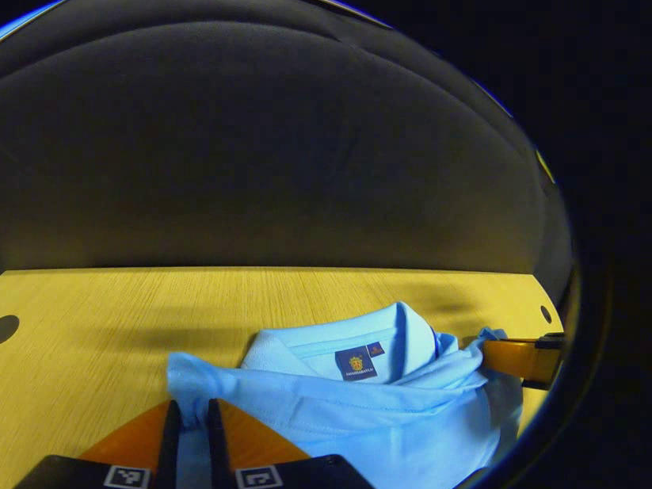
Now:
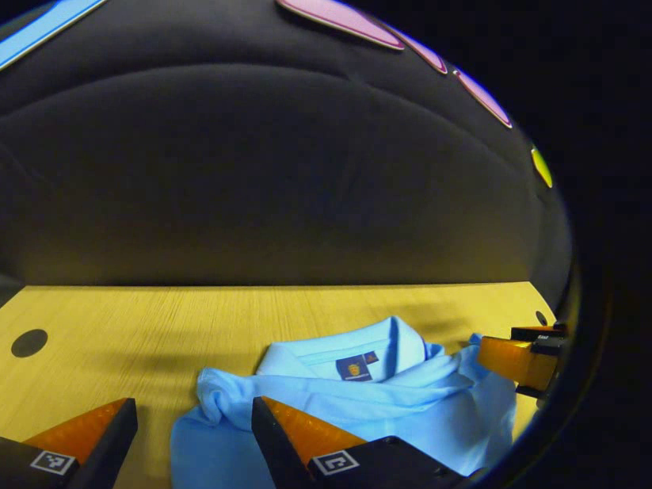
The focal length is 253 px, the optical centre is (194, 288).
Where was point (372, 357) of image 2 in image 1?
[377, 348]
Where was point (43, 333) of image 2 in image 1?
[15, 319]
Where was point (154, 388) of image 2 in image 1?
[124, 380]
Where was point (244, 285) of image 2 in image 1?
[231, 266]
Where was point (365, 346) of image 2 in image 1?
[368, 336]
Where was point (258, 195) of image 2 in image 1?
[244, 160]
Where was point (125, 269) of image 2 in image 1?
[101, 248]
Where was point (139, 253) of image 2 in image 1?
[114, 230]
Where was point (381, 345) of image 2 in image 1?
[386, 335]
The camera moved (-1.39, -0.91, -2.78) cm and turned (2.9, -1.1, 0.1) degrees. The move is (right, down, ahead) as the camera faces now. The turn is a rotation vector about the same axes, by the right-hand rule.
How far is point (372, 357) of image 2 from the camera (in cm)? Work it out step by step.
In image 1: (377, 348)
Lens distortion: too large to triangulate
Depth by eye ≈ 17.7 cm
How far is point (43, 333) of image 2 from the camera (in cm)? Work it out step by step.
In image 1: (15, 319)
Lens distortion: too large to triangulate
Depth by eye ≈ 25.9 cm
